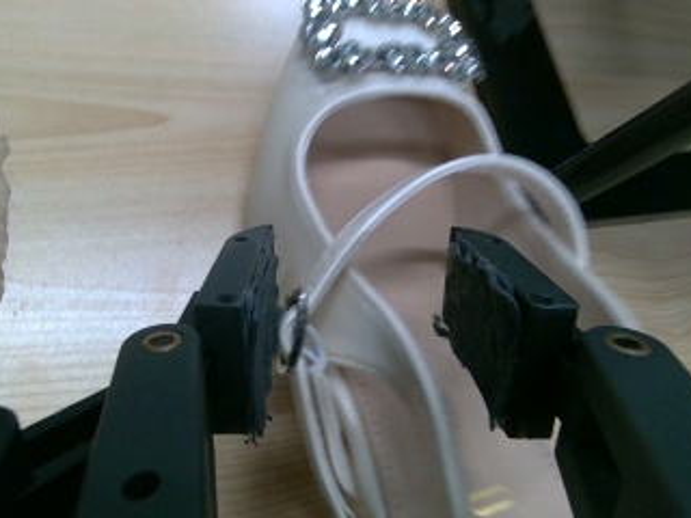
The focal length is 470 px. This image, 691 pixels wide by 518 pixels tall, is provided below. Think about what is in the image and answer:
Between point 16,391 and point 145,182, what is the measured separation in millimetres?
73

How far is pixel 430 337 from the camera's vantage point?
167 mm

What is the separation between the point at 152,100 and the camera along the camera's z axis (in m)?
0.160

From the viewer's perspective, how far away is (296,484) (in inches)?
5.45

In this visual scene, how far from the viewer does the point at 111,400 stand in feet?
0.192

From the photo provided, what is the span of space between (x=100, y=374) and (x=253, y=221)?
0.066 meters

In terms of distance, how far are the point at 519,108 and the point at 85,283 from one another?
178 mm

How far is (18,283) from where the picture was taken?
12.9 cm

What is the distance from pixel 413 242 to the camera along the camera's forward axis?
175 millimetres

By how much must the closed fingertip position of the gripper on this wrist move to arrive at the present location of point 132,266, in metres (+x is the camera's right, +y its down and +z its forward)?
(-0.069, -0.004, 0.028)

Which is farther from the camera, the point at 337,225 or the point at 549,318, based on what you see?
the point at 337,225

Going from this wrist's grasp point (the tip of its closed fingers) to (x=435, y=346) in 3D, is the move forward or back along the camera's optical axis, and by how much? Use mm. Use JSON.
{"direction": "forward", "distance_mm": 54}

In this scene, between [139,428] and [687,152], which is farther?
[687,152]

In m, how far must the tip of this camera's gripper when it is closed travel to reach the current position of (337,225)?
0.057

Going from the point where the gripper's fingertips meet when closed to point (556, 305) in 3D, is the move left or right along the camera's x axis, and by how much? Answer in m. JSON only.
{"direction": "right", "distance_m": 0.030}

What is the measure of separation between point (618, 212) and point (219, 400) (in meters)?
0.189

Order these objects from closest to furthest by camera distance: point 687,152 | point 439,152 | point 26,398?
point 26,398 → point 439,152 → point 687,152

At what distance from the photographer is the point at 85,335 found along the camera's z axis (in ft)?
0.431

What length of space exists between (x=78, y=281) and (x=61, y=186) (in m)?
0.032

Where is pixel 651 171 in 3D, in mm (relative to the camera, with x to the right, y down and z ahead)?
(135, -39, 216)

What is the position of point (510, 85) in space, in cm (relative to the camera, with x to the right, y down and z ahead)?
(7.0, -7.4, 20.3)

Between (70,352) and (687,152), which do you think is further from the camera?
(687,152)

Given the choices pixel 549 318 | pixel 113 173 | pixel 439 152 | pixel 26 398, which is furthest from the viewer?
pixel 439 152

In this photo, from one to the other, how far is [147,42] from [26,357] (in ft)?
0.383

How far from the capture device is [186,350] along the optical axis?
68mm

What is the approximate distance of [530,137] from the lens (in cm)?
19.6

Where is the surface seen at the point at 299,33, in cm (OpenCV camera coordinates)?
(-1.7, -8.4, 17.2)
